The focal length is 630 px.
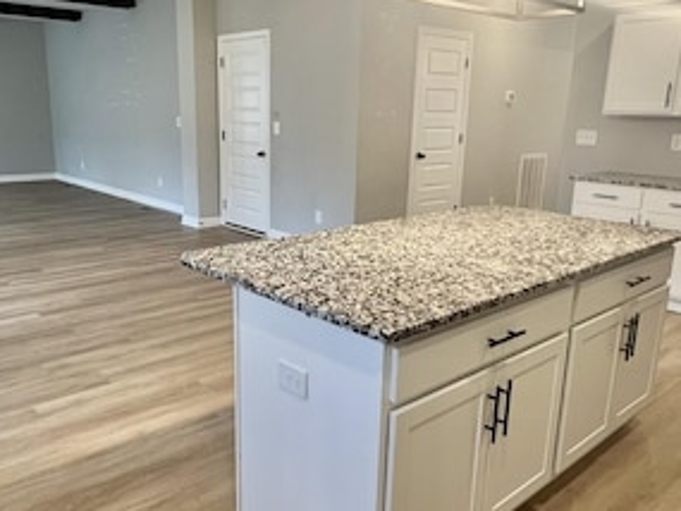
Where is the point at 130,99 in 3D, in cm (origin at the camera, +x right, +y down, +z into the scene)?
(-285, -210, 836)

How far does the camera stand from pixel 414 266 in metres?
1.96

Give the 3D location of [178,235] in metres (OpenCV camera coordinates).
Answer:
(-1.74, -0.21, 6.57)

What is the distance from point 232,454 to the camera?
8.32 ft

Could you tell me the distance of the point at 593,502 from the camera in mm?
2316

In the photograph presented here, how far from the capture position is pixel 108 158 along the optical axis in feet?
29.9

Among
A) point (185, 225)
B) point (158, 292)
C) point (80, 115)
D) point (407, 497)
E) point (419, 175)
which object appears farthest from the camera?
point (80, 115)

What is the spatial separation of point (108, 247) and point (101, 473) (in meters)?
3.98

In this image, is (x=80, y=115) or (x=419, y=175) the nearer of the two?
(x=419, y=175)

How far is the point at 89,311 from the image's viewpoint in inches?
162

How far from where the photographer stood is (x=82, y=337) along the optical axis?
366cm

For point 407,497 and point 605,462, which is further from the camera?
point 605,462

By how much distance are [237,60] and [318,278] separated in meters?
5.22

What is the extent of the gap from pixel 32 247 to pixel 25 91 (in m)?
5.40

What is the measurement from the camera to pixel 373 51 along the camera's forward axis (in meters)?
5.26

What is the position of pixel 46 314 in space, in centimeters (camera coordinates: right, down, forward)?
(-194, 39, 405)

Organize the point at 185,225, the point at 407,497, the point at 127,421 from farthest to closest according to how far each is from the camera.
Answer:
the point at 185,225 > the point at 127,421 > the point at 407,497

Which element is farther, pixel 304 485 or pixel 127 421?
pixel 127 421

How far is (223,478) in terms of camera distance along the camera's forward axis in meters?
2.37

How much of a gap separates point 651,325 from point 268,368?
172 cm

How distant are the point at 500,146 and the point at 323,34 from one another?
2262 millimetres

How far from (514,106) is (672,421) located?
14.0 ft

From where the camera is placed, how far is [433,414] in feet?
5.38
